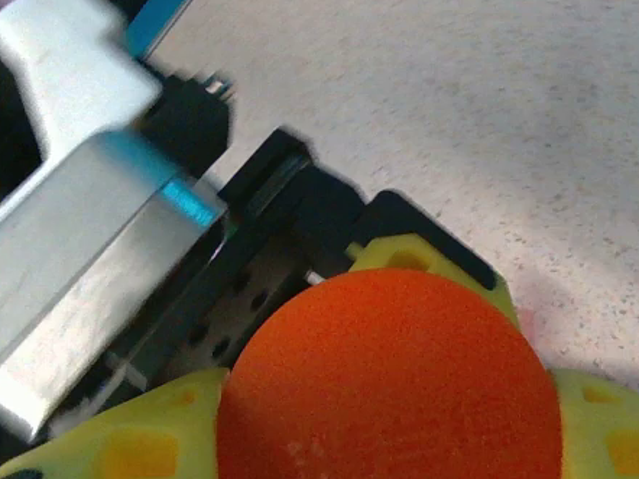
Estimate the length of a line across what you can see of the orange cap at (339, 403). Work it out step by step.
True size ≈ 4.3 cm
Edges: (221, 403), (557, 403)
Apparent size = 557 - 221 = 336 px
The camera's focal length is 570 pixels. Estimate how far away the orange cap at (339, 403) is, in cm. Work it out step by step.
Distance = focal length × true size / apparent size = 570 × 4.3 / 336 = 7.3 cm
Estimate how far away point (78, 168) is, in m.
0.08
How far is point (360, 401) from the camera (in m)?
0.07
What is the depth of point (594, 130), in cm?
39.1
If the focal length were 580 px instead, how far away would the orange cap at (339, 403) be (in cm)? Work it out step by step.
Distance = focal length × true size / apparent size = 580 × 4.3 / 336 = 7.4 cm
